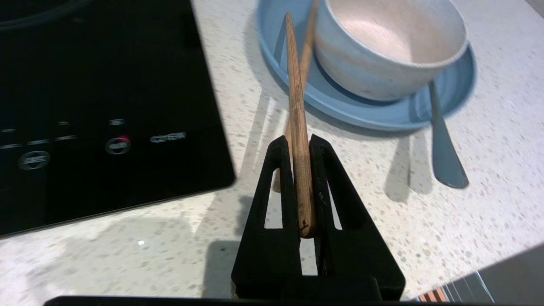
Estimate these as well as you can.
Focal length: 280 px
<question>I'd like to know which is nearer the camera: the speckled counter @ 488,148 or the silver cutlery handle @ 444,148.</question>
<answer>silver cutlery handle</answer>
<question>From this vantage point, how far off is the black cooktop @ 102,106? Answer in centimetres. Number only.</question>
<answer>19.7</answer>
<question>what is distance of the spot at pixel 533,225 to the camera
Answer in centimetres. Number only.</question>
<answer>21.0</answer>
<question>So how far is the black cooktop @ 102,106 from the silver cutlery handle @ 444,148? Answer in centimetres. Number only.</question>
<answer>24.5</answer>
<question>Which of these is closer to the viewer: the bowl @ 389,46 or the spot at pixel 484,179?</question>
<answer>spot at pixel 484,179</answer>
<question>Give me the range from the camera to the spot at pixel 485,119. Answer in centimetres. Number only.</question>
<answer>25.8</answer>
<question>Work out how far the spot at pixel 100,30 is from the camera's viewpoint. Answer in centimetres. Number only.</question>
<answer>23.1</answer>
